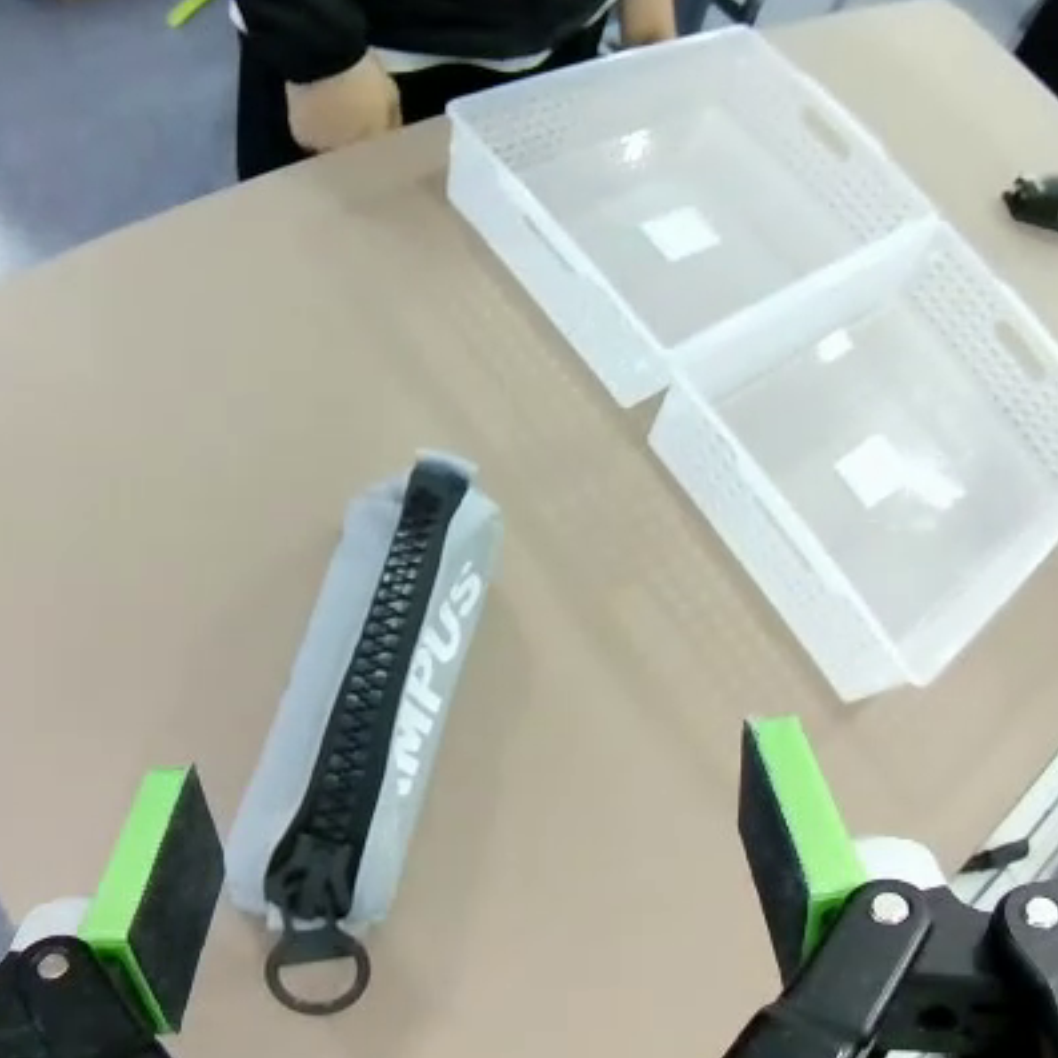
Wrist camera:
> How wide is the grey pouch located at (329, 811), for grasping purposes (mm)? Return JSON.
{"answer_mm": 77}
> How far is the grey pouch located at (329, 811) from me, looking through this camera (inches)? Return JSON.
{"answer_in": 13.7}
